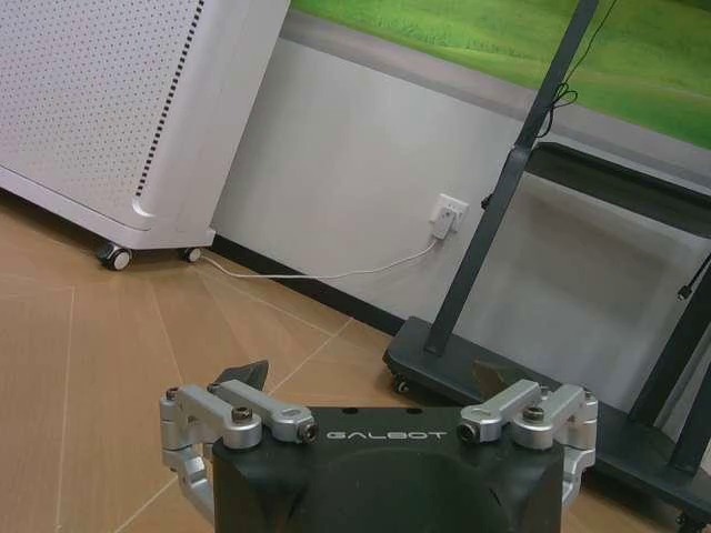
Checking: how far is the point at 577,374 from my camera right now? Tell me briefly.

In this image, the depth of the point at 577,374 is roughly 46.6 inches.

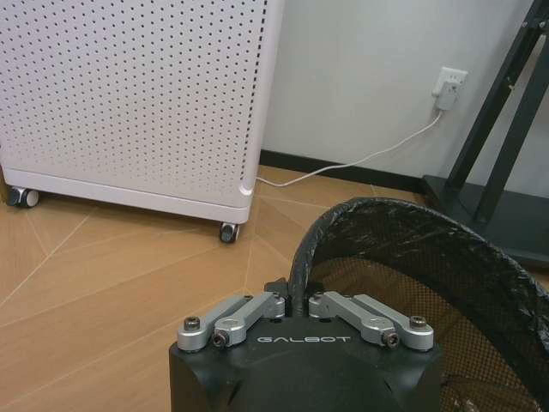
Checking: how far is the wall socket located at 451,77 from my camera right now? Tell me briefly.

In this image, the depth of the wall socket located at 451,77 is roughly 41.3 inches.

